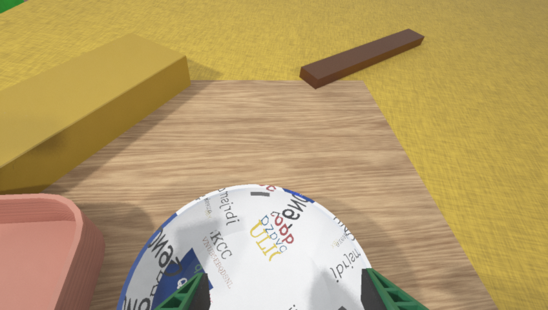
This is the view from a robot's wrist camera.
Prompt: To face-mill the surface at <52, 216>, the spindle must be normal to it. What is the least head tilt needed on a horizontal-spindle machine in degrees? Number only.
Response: 0

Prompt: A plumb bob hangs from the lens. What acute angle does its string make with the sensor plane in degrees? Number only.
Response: 50

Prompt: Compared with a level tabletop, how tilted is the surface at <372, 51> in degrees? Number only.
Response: 0

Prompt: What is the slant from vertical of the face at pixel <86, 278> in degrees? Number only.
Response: 0

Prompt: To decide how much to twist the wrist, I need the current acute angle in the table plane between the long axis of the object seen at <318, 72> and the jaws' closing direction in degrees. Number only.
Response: 36

